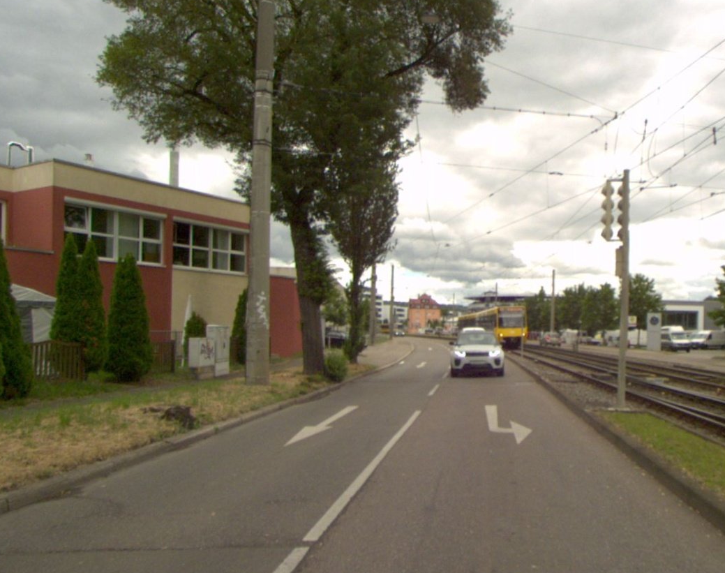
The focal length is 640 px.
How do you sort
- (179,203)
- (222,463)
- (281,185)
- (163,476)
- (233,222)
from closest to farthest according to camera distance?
(163,476) < (222,463) < (281,185) < (179,203) < (233,222)

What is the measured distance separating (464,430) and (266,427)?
3766 mm

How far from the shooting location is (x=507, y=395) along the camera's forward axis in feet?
52.6

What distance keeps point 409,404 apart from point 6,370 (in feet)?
26.0

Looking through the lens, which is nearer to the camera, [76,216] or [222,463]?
[222,463]

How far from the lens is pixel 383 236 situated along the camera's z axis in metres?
25.8

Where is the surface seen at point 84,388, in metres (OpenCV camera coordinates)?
(-6.13, 2.39, 15.82)

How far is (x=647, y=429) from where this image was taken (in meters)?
9.17

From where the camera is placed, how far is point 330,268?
64.1 ft

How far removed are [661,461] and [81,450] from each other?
723 centimetres

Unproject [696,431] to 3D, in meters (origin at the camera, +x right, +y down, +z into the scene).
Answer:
(5.78, 2.49, 9.96)

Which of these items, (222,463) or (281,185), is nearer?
(222,463)

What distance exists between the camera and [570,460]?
785 centimetres

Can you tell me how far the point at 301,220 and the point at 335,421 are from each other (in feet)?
26.3

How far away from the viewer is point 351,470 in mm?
8017

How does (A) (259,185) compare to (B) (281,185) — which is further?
(B) (281,185)

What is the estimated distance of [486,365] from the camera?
22.0 metres

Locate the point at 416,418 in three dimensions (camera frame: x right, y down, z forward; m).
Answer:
(1.17, 2.66, 12.68)

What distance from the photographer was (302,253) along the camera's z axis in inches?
764

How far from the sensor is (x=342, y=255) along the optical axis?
1037 inches

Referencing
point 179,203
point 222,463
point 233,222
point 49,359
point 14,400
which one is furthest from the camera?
point 233,222

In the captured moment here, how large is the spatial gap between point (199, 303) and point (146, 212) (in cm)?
409

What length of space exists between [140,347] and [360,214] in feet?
34.9
